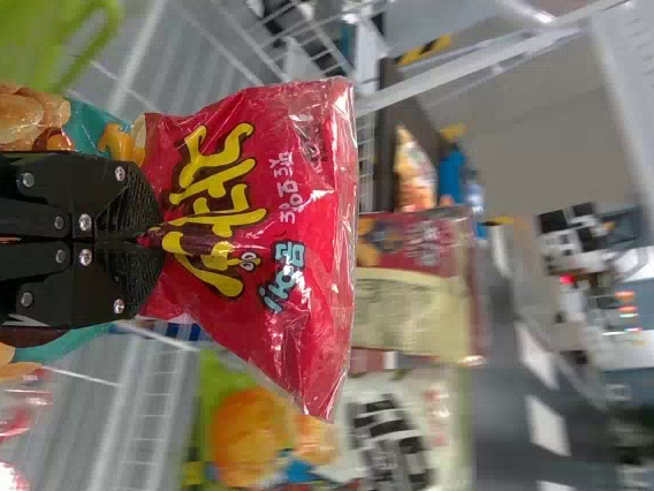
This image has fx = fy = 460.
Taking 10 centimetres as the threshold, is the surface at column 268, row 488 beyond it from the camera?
yes

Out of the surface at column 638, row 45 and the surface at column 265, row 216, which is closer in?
the surface at column 265, row 216

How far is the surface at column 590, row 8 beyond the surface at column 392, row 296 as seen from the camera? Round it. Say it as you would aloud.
six centimetres

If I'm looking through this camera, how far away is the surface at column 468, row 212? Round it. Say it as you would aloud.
forty-three centimetres

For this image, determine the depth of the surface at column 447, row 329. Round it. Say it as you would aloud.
thirty-eight centimetres

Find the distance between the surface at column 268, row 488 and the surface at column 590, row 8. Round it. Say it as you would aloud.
fifty-two centimetres

